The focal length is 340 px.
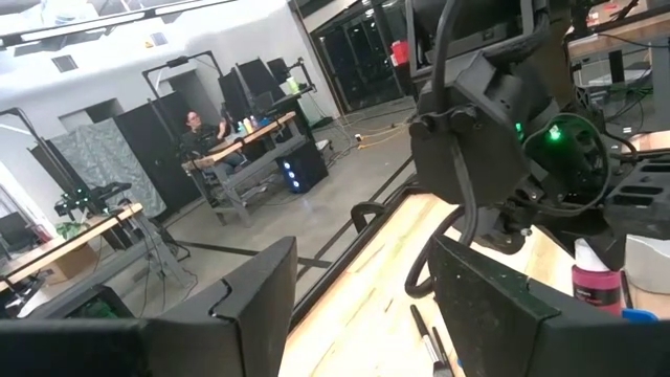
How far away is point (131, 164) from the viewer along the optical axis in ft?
14.490

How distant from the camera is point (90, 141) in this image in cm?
410.9

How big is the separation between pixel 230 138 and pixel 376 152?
5.845ft

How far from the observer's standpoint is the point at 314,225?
10.204 ft

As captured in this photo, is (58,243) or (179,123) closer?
(58,243)

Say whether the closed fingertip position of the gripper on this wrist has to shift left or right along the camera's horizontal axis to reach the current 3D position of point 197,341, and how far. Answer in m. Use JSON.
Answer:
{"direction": "left", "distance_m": 0.028}

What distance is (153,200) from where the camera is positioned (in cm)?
459.1

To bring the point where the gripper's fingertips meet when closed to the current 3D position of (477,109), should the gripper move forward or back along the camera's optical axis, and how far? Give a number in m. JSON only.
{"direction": "forward", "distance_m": 0.061}

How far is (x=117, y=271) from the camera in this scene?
2.702 meters

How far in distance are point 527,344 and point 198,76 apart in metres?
5.441

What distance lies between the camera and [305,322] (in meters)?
0.592

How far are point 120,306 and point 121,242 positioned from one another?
1.015m

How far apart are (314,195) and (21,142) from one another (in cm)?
342.7

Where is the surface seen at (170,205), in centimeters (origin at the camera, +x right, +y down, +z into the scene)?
(-232.9, 19.6, 471.0)

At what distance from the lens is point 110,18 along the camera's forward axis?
367.1cm

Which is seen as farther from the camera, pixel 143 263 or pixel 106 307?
pixel 143 263

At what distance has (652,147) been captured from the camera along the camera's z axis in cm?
62.2

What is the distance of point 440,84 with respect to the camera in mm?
175

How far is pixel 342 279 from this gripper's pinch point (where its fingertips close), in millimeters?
575

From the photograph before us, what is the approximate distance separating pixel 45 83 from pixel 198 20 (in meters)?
2.156

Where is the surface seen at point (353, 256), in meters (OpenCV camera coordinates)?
(0.034, 0.135, 0.716)

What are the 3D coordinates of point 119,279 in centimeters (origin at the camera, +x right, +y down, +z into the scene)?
(-236.7, 95.2, 366.1)

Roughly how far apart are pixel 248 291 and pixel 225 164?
377.3cm

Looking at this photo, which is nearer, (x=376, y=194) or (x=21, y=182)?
(x=376, y=194)

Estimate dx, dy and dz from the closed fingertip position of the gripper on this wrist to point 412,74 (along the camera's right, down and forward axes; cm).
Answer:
(4.3, -10.1, 12.9)

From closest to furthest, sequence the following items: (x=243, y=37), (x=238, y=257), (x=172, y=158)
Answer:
(x=238, y=257)
(x=172, y=158)
(x=243, y=37)

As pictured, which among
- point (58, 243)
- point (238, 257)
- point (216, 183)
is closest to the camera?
point (58, 243)
